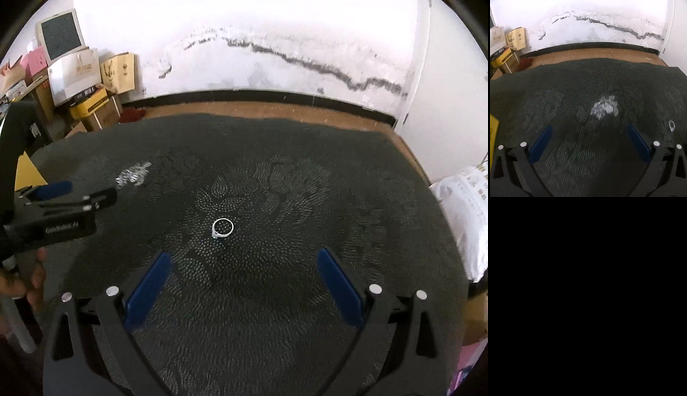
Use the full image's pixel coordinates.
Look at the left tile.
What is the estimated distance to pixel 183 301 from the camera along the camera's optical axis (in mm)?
130

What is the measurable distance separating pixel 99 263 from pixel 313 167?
0.27m

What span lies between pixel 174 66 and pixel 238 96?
565 mm

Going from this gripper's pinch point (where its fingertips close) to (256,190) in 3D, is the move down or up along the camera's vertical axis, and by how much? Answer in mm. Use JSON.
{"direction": "up", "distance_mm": 46}

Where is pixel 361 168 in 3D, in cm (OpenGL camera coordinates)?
(16.0, 4.3, -22.1)

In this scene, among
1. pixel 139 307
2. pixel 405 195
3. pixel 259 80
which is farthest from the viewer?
pixel 259 80

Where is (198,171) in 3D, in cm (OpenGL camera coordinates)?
(-5.6, 3.4, -21.8)

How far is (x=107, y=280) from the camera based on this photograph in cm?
13.4

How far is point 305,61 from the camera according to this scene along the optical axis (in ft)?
3.26

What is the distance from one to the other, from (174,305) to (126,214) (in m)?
0.12

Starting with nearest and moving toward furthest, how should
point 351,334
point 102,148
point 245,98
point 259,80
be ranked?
point 351,334, point 102,148, point 259,80, point 245,98

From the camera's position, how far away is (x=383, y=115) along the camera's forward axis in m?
1.15

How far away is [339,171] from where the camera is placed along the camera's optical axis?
0.22m

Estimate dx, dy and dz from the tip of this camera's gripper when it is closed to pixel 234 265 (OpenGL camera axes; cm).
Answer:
(-1.1, -1.9, -2.1)

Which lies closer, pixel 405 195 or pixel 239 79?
pixel 405 195

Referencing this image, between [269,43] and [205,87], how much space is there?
1.966 ft

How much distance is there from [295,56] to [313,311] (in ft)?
4.62

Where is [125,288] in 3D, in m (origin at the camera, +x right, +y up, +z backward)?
(-0.055, -0.041, -0.066)

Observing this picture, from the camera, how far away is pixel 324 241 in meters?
0.16

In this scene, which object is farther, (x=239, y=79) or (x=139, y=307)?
(x=239, y=79)

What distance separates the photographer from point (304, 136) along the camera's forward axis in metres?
0.26

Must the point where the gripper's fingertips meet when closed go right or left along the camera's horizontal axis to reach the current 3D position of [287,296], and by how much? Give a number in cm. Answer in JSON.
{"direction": "right", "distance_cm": 3.3}

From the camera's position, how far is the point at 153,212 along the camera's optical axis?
183 millimetres

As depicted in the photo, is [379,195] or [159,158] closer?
[379,195]

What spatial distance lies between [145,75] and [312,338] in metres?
1.75

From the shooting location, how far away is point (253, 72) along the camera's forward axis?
3.686 ft

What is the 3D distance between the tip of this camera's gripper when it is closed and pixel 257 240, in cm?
3.6
